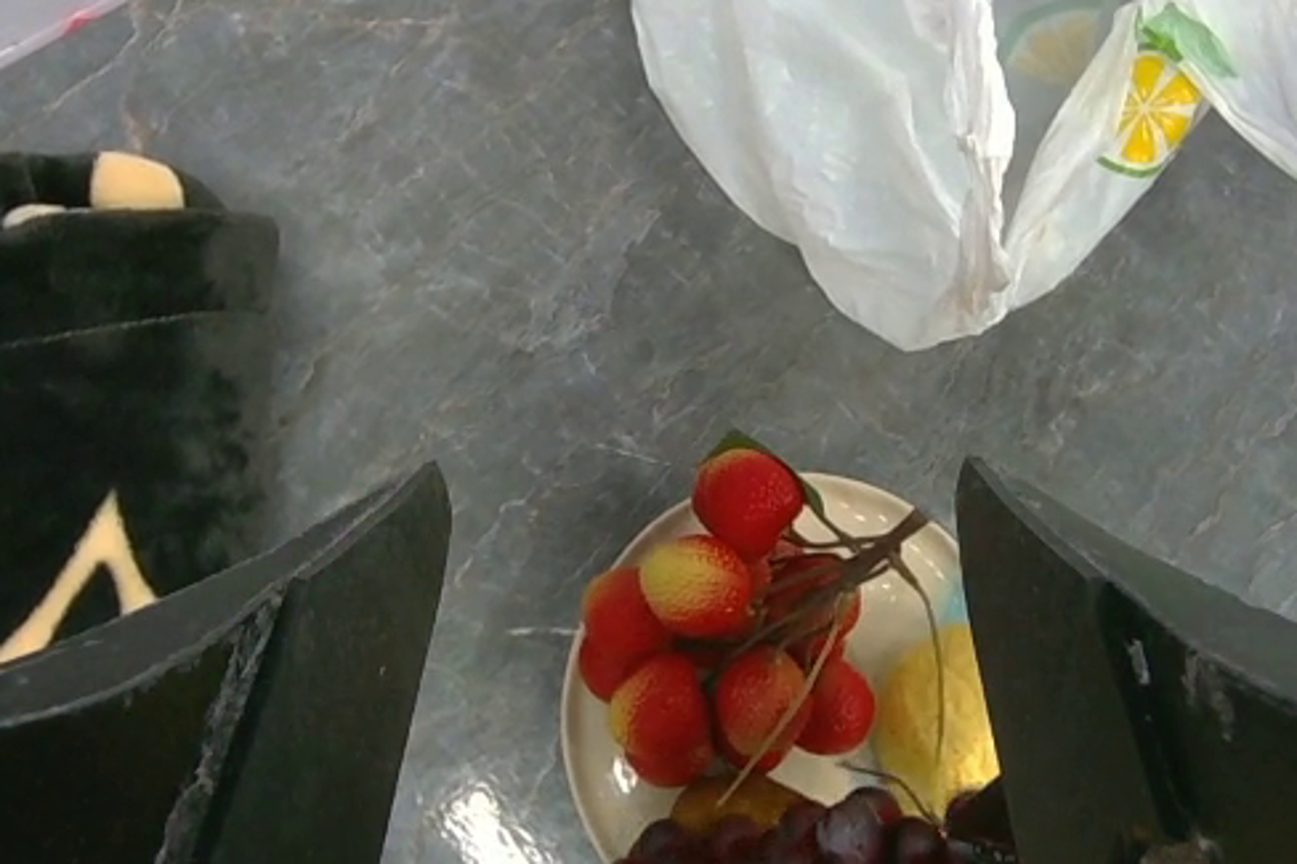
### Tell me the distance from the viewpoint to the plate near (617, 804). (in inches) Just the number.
17.4

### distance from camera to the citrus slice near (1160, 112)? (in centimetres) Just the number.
47.8

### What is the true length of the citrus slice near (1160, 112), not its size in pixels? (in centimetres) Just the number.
5.2

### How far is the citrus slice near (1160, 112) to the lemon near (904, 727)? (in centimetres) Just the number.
29.7

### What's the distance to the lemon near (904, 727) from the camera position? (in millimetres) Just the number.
416

